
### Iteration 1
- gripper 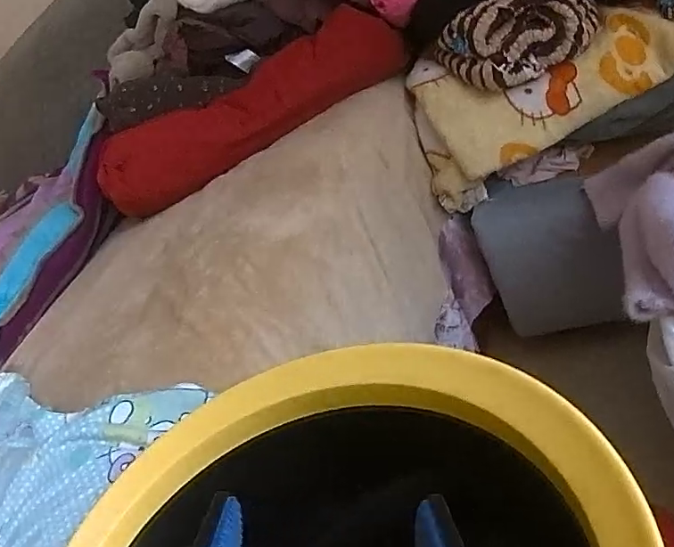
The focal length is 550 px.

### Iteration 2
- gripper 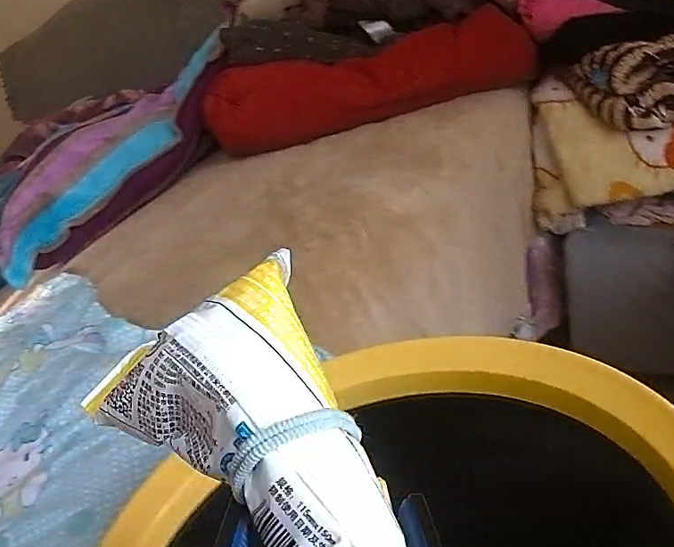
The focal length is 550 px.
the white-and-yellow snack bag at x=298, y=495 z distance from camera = 0.094 meters.
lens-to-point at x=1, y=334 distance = 0.610 meters.
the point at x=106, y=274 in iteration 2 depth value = 0.653 meters.
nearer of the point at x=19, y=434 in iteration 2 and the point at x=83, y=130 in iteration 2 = The point at x=19, y=434 in iteration 2.
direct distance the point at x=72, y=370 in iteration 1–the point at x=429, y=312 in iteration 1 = 0.411 meters.
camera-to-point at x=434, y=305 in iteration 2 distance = 0.497 meters.
